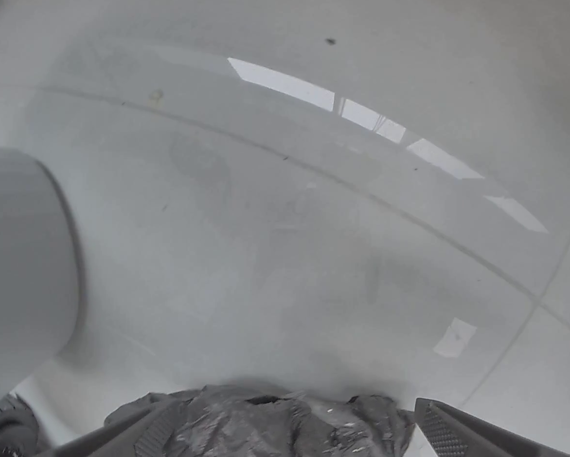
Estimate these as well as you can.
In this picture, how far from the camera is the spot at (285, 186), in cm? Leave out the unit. 13.2
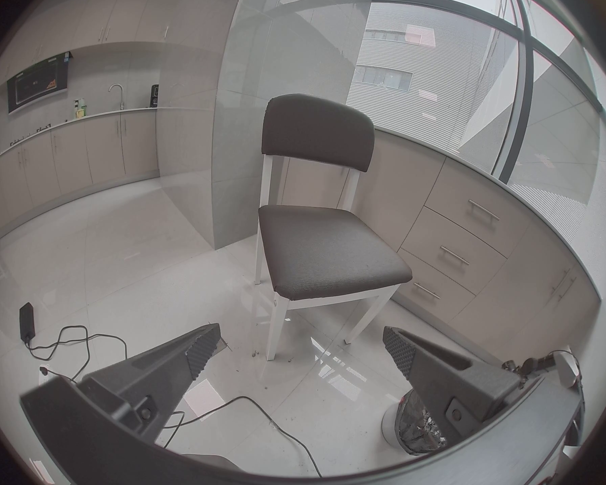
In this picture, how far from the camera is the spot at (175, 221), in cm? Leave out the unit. 105.8
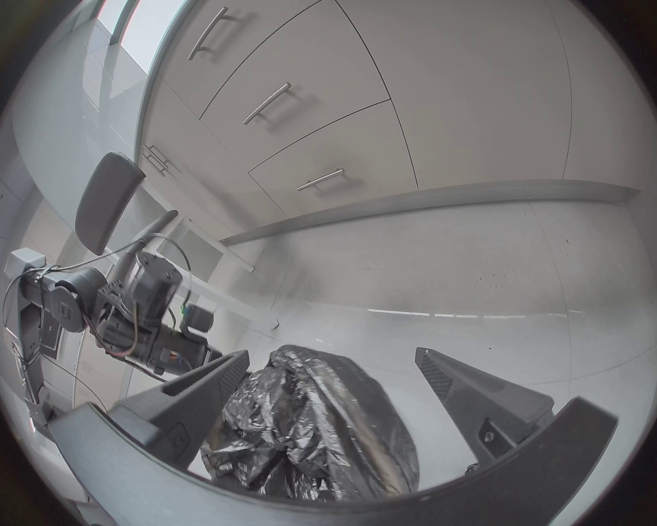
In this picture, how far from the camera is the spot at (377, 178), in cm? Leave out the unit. 40.8
